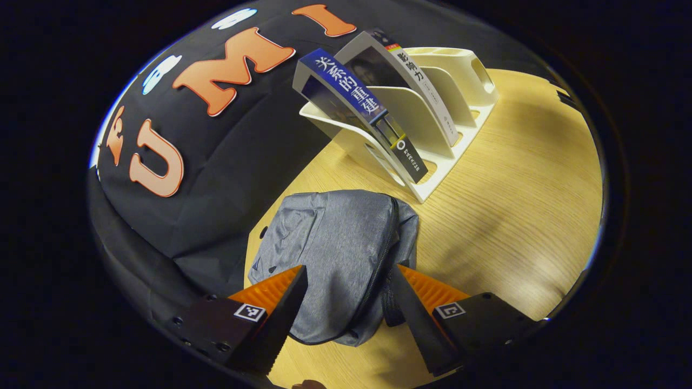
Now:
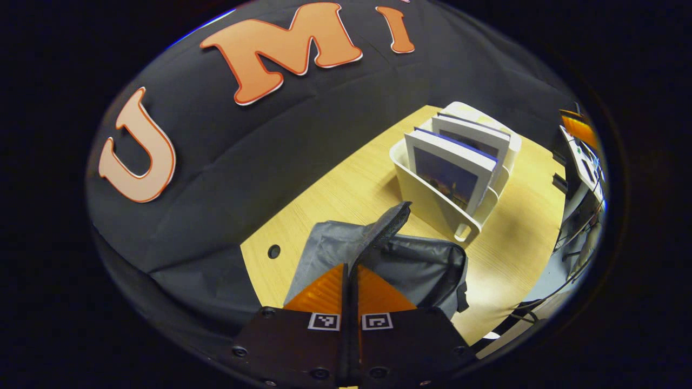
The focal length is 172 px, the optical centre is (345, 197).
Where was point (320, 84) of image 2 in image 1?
[268, 84]
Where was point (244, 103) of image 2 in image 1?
[215, 114]
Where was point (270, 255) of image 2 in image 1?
[261, 236]
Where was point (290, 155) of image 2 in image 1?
[265, 145]
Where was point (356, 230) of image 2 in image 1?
[308, 197]
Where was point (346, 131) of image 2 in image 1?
hidden
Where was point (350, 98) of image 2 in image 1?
hidden
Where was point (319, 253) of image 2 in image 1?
[277, 224]
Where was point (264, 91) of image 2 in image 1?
[226, 102]
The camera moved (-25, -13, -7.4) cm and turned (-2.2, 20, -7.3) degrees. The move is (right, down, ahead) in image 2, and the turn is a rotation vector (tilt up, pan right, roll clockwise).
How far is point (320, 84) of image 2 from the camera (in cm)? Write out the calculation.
In image 1: (268, 84)
Lens distortion: too large to triangulate
Estimated depth ≈ 36.4 cm
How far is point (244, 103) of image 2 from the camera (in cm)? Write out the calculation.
In image 1: (215, 114)
Lens distortion: too large to triangulate
Estimated depth ≈ 28.0 cm
